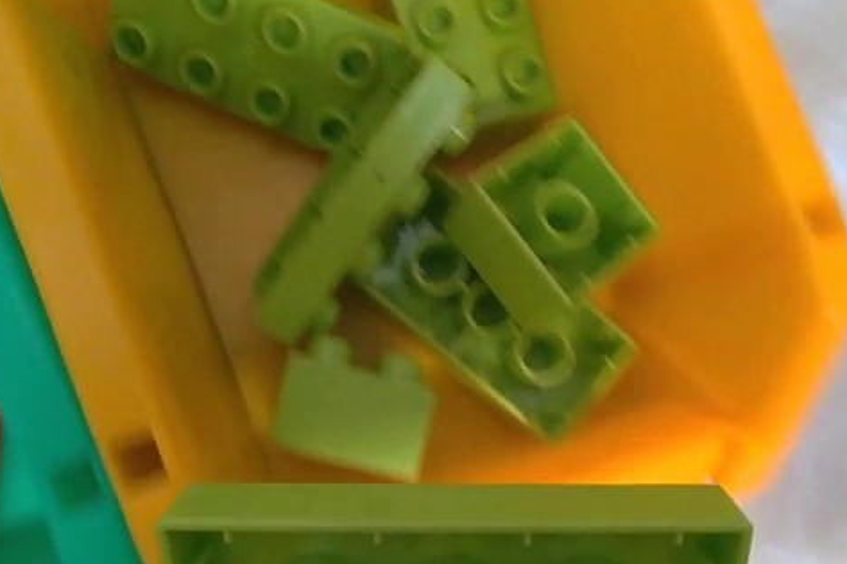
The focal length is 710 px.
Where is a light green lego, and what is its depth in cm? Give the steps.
Location: (351, 418)
Endpoints: (281, 387), (430, 426)
Size in pixels = sqrt((430 - 281)^2 + (426 - 387)^2) = 154 px
Physical size: about 3.2 cm
Distance = focal length * physical size / size in pixels = 710 * 3.2 / 154 = 14.8 cm
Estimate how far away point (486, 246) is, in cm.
14.6
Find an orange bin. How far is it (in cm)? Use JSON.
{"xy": [188, 172], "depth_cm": 17.3}
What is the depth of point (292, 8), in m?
0.15
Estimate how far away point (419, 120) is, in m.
0.13
